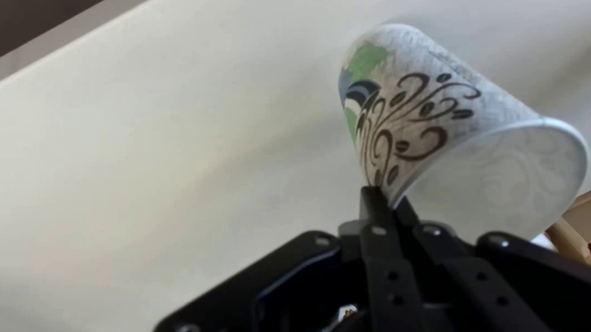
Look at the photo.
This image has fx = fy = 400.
Relative to the camera, the surface at (409, 66) sits at a depth of 17.4 cm.
Judging by eye, the surface at (368, 35) is 23.0 cm from the camera.
The surface at (108, 13) appears at a camera distance of 21.0 cm.
Looking through the camera, the surface at (116, 212) is about 28.6 cm away.
Relative to the camera, the surface at (452, 146) sits at a depth of 13.2 cm.
In this image, the depth of the surface at (46, 326) is roughly 34.6 cm.
